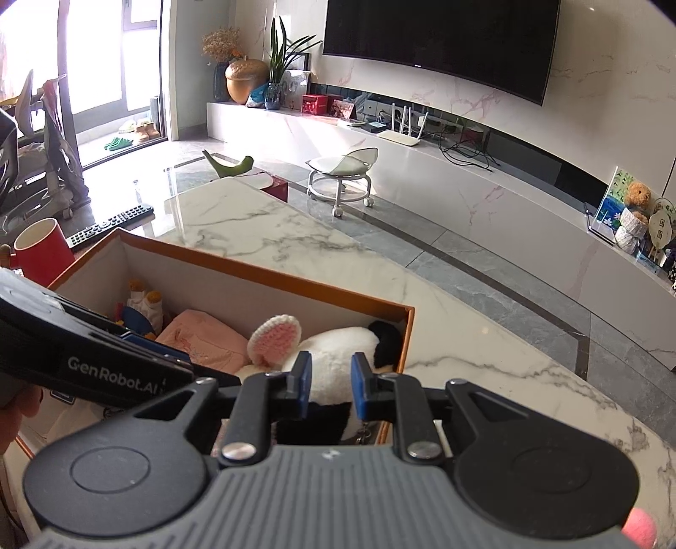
the spot at pixel (528, 255) depth from viewpoint: 1.16 meters
farther-by the spot at pixel (432, 110) vs the spot at pixel (352, 248): 0.91 meters
measured depth of the spot at pixel (500, 145): 1.26 meters
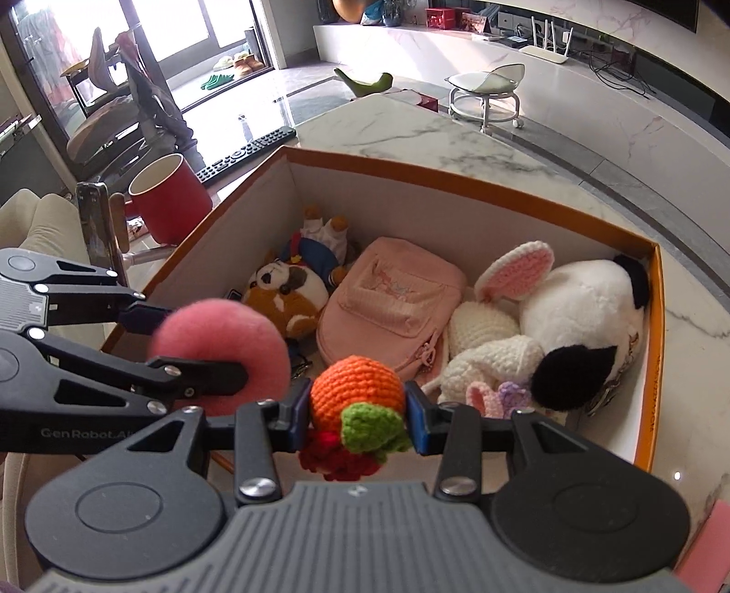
the spot at pixel (646, 278) depth from viewpoint: 0.15 meters
farther-by the spot at pixel (212, 65) vs the spot at pixel (244, 81): 0.57 meters
measured depth of the spot at pixel (508, 437): 0.08 meters
